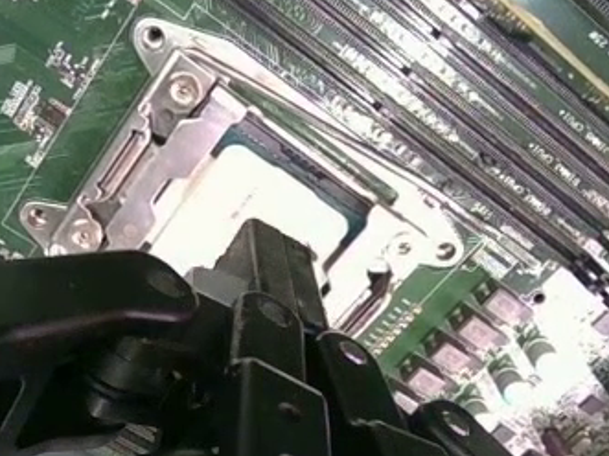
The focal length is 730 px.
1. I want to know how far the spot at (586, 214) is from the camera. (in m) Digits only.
0.201
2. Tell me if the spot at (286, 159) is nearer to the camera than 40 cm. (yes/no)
yes
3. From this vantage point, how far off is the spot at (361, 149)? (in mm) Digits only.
191
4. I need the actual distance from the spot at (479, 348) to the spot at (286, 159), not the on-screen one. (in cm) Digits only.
8.0
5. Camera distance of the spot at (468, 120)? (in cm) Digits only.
19.0
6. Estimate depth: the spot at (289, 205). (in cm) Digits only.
18.7
